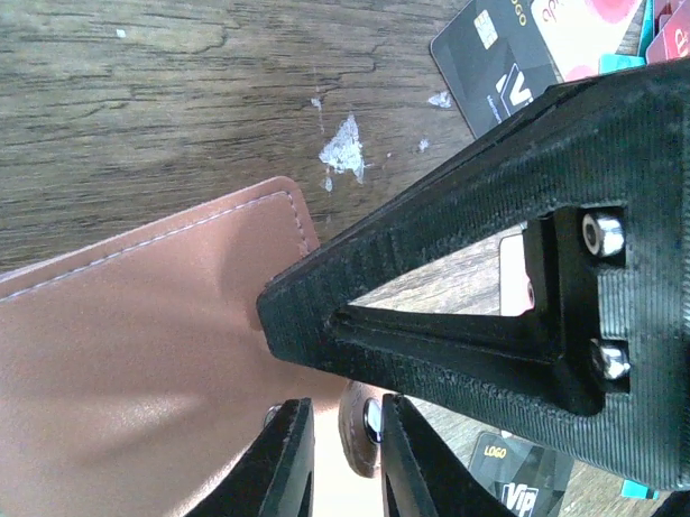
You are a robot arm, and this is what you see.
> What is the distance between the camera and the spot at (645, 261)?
Roughly 6.1 cm from the viewpoint.
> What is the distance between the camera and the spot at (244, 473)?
Roughly 6.2 cm from the viewpoint.
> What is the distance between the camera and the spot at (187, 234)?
Roughly 9.3 cm from the viewpoint.
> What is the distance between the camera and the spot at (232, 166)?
Roughly 10.8 cm from the viewpoint.
